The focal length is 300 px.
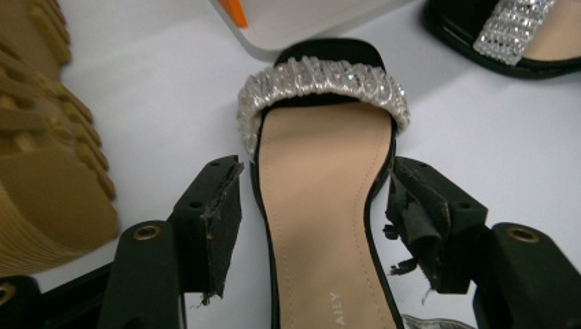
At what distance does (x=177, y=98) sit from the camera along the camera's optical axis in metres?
0.198

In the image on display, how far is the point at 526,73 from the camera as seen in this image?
0.693 feet

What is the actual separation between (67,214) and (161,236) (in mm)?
82

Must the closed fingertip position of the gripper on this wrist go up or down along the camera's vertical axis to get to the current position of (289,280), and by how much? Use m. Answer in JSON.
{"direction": "down", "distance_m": 0.040}

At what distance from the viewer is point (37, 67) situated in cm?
15.7

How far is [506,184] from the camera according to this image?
18.5 cm

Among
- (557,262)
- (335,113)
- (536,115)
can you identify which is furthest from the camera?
(536,115)

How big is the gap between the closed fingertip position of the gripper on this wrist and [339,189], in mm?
47

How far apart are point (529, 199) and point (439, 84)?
0.309ft

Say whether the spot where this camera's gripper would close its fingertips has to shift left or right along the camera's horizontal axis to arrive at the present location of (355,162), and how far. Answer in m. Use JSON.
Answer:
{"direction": "right", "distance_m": 0.027}

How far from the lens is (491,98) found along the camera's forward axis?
8.27 inches

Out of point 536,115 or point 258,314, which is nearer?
point 258,314

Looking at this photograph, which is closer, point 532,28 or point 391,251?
point 391,251

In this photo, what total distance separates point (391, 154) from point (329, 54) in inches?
3.05

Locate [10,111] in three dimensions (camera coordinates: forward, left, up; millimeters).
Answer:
(107, 101, 19)

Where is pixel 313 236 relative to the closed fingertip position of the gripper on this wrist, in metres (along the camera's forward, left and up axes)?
(0.023, -0.001, -0.026)

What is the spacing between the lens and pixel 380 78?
0.161m

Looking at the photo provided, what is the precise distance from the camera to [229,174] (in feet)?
0.287

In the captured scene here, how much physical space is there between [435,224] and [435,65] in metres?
0.184

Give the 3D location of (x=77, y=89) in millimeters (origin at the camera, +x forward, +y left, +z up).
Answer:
(197, 142, 50)

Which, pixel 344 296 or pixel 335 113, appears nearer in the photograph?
pixel 344 296

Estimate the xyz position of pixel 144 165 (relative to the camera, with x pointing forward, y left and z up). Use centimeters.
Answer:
(17.9, 8.8, 0.0)

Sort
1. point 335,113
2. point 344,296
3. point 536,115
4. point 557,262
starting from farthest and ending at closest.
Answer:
point 536,115 > point 335,113 > point 344,296 > point 557,262

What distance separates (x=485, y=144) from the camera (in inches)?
7.69

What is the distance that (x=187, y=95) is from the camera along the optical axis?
199 millimetres

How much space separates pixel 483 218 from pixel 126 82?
0.705 feet

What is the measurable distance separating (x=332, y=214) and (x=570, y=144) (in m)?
0.180
